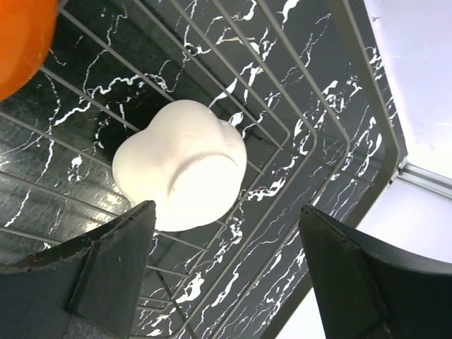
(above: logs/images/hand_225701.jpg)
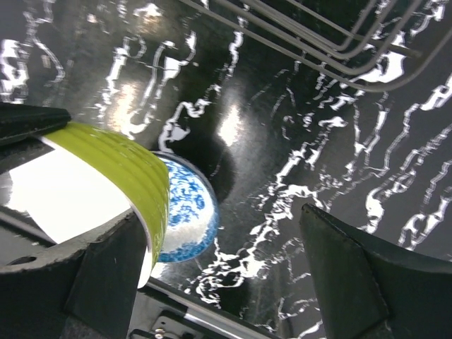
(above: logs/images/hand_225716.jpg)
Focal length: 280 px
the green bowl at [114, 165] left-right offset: Left by 5 cm.
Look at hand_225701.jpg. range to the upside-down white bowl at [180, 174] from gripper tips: 3 cm.
